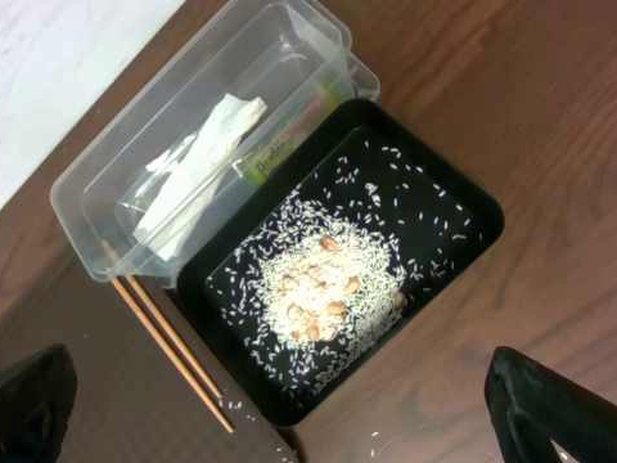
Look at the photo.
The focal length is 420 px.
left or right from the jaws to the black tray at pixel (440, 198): right
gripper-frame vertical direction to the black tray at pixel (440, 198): down
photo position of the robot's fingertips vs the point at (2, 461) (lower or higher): higher
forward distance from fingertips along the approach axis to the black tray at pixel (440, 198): 29.3 cm
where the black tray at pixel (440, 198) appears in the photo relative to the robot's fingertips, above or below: above
